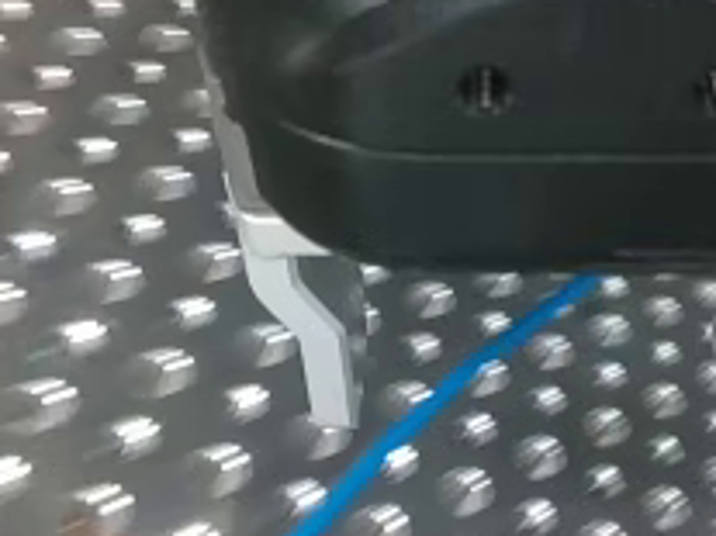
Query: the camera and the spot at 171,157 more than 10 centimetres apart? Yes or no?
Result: Yes
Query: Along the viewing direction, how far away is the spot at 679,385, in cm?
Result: That's 22.5 centimetres.
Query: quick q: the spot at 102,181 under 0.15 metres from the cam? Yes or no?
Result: No
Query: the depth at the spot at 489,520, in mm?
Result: The spot at 489,520 sits about 180 millimetres away.
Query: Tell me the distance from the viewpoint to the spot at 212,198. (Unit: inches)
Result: The depth is 8.2 inches.
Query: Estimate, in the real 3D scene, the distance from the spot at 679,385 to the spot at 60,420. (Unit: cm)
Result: The distance is about 13.1 centimetres.
